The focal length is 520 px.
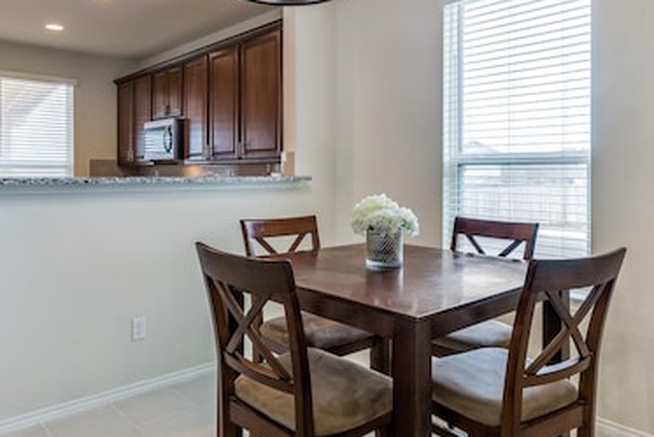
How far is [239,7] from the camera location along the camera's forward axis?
4303mm

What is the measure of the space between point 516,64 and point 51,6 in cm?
379

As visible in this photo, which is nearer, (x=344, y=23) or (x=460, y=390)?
(x=460, y=390)

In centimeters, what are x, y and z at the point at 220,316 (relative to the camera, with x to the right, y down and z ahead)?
(-33, 29, 162)

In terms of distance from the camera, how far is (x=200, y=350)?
3.20m

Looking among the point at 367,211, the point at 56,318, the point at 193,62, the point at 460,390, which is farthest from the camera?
the point at 193,62

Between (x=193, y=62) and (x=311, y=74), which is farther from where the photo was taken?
(x=193, y=62)

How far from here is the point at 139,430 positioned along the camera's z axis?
255 centimetres

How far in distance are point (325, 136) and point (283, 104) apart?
40 cm

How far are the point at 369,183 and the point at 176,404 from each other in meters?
1.79

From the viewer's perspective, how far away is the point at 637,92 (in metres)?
2.30

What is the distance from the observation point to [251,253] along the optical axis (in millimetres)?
2537

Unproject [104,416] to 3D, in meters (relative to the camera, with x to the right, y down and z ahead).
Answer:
(-1.11, 0.97, 2.69)

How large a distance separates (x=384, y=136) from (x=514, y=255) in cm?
112

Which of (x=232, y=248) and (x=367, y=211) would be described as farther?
(x=232, y=248)

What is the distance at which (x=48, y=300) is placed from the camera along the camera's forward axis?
2584 millimetres

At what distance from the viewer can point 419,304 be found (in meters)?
1.52

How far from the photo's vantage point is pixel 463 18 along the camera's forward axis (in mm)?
2949

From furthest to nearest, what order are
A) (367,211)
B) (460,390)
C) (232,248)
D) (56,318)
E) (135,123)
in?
(135,123) → (232,248) → (56,318) → (367,211) → (460,390)

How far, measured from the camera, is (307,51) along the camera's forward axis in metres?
3.61

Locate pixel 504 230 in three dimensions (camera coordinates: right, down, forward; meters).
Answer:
(0.83, 0.05, 2.46)

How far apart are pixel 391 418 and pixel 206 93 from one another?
383 cm

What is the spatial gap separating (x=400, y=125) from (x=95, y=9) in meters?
2.95
